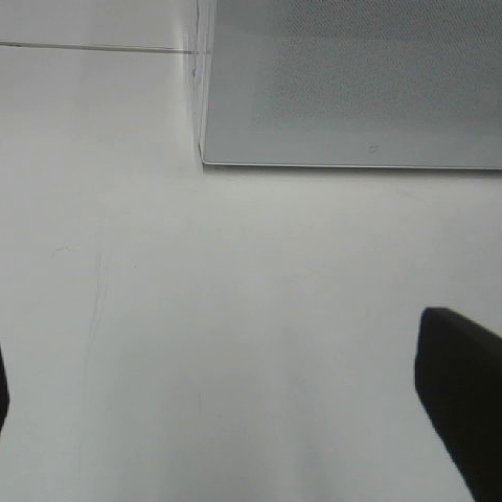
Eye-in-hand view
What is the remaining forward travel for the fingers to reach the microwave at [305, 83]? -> 37.0 cm
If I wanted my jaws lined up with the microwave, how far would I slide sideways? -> Right 8.8 cm
